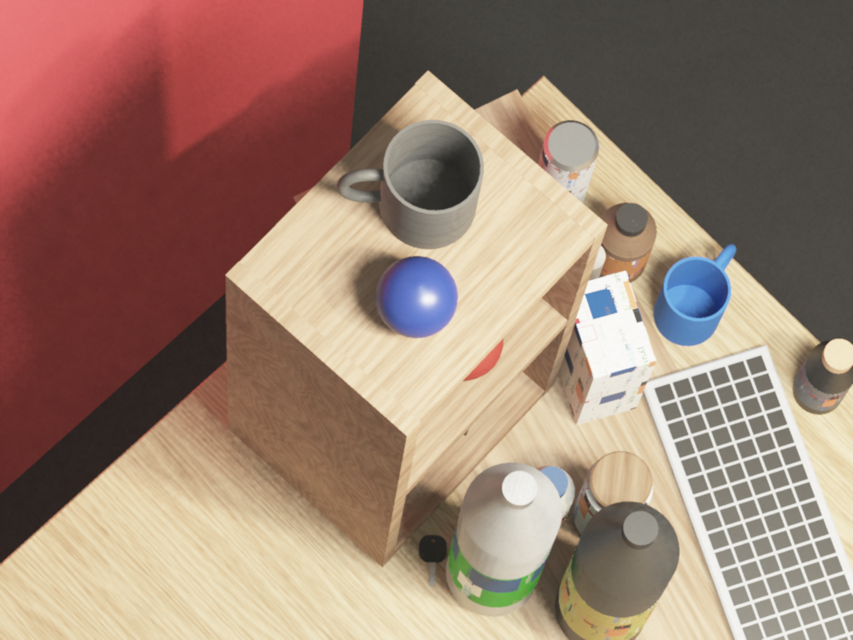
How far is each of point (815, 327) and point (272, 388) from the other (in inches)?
53.93

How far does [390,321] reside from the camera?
249.0 cm

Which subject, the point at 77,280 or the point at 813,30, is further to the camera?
the point at 813,30

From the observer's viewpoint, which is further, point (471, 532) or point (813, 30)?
point (813, 30)

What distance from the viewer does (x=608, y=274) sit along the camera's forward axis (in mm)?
3021

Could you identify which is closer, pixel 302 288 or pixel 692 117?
pixel 302 288

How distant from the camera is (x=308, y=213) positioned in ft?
8.39

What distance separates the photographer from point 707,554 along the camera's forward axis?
295.1 centimetres

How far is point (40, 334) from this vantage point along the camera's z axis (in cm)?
342.9

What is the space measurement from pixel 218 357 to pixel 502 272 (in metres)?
1.37

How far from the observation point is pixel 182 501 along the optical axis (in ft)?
9.69

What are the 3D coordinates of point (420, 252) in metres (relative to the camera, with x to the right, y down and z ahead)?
(-0.005, -0.056, 2.553)

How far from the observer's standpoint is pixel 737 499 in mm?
2966

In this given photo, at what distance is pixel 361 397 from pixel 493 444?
0.47m

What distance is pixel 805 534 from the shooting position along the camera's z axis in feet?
9.71

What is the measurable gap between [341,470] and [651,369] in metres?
0.32

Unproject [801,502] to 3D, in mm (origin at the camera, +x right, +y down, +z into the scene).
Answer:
(359, 175, 2972)
